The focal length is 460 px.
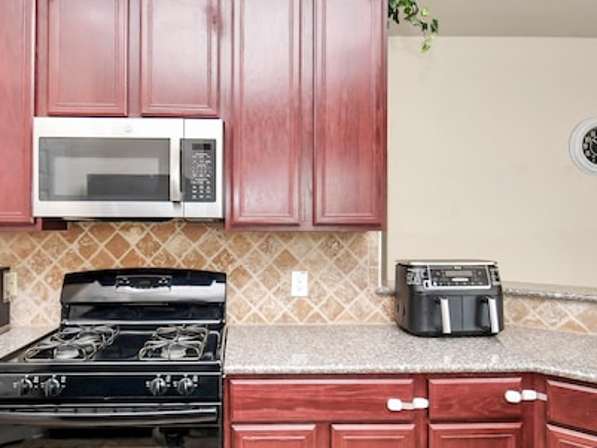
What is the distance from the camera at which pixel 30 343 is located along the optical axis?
1755 mm

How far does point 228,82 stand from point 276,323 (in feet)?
3.78

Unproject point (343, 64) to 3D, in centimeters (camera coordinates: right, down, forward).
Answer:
(18, -67, 198)

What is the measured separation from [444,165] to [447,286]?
80.9 inches

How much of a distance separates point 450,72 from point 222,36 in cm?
258

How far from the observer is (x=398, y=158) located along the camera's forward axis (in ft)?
12.7

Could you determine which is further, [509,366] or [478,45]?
[478,45]

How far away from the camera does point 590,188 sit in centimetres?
401

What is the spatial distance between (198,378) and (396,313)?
107 centimetres

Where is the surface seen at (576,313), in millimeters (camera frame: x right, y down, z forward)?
(1198, 391, 2173)

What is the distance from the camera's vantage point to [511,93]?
13.0 ft

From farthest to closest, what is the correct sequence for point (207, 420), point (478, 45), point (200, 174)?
point (478, 45) > point (200, 174) > point (207, 420)

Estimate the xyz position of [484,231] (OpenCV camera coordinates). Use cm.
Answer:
(147, 6, 392)

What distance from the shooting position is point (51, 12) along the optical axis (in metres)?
1.78

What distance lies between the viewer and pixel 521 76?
3969 mm

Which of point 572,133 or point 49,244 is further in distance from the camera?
point 572,133

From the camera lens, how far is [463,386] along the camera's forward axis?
1.70 metres

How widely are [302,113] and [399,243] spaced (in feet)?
7.06

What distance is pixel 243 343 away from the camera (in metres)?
1.90

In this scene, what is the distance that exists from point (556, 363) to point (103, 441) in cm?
158

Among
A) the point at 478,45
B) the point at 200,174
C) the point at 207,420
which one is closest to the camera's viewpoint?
the point at 207,420

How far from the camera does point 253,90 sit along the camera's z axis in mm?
1923
